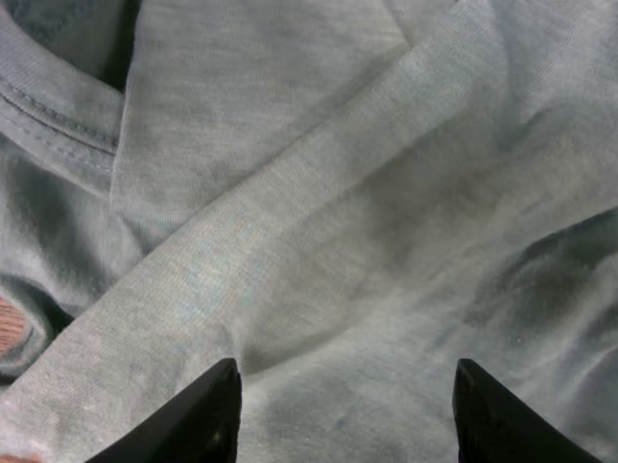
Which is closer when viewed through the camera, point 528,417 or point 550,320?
point 528,417

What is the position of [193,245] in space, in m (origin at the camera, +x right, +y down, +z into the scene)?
(-0.030, 0.004, 0.114)

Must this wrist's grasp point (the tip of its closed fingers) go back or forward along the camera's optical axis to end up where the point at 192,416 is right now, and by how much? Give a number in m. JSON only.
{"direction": "back", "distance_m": 0.024}

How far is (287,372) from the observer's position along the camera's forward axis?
0.123m

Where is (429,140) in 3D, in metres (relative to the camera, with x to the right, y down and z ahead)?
(0.033, -0.025, 0.112)

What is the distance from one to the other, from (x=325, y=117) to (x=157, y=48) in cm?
4.7

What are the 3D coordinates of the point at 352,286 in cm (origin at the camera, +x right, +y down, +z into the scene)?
(1.2, 1.5, 11.8)

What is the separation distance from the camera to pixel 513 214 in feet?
0.362

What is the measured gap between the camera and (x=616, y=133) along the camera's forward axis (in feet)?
0.342

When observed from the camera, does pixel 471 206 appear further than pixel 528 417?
Yes

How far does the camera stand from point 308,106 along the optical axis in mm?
117

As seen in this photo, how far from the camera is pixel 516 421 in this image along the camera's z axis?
0.205ft

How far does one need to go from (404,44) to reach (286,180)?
0.162 ft

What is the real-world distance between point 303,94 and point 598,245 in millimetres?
95

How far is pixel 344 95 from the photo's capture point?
116 mm

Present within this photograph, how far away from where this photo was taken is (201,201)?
0.117 meters

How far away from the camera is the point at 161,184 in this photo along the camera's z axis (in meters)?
0.114

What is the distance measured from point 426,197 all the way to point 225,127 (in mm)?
58

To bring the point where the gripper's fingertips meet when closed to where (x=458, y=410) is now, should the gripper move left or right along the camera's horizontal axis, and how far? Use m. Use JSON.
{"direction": "right", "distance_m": 0.025}

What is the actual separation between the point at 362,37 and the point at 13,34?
8.2 cm

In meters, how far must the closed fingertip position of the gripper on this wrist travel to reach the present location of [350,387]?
0.038

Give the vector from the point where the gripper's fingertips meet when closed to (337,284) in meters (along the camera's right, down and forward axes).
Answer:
(0.000, -0.019, 0.023)

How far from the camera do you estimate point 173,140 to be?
11.6 cm
